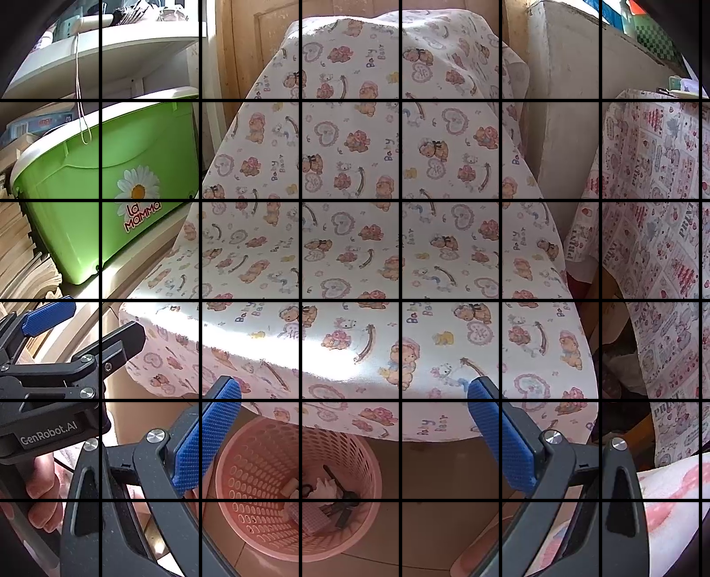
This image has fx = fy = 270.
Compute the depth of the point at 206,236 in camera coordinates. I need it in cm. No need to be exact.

Approximately 41 cm.

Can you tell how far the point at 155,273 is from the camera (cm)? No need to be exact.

Approximately 34 cm.

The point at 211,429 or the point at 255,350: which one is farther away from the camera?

The point at 255,350.

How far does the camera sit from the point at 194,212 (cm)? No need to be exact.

Approximately 38 cm.

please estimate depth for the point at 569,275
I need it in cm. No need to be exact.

Approximately 43 cm.

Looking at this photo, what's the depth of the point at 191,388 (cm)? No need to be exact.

Approximately 39 cm.

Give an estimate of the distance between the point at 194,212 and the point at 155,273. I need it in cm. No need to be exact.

Approximately 12 cm.

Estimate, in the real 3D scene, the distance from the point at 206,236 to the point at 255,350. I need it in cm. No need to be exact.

Approximately 30 cm.

